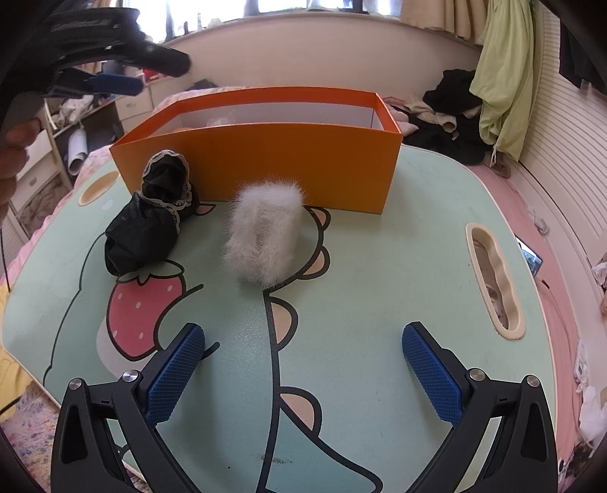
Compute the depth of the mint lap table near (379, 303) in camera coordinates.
12.6 cm
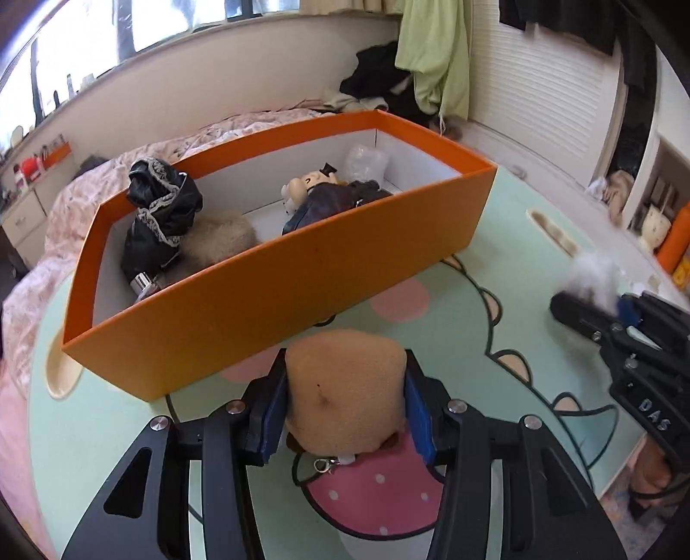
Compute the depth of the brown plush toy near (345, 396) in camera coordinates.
9.1 cm
